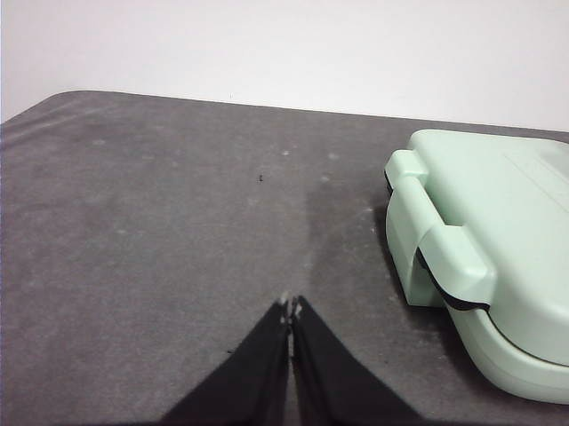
From where this photo was taken, how far away is the point at (495, 397), in cm?
Answer: Around 24.3 centimetres.
What distance separates the point at (524, 58) from the camera, in cm?
Answer: Around 67.0 centimetres.
Let me know the depth of the point at (385, 108). [cm]
Answer: Around 71.1 centimetres.
Does the point at (196, 62) or the point at (105, 333) sit farther from the camera?
Answer: The point at (196, 62).
How far away does the point at (290, 224) sit from the point where this was shot, in cm?
Answer: Around 38.8 centimetres.
Let me know the depth of the point at (180, 325). [cm]
Answer: Around 27.1 centimetres.
Compute the norm of the vector from the point at (290, 224) to the point at (196, 62). [cm]
Answer: Around 40.7 centimetres.
Between the point at (495, 397) and the point at (105, 333), how far is it, in cm?
Answer: Around 24.4 centimetres.
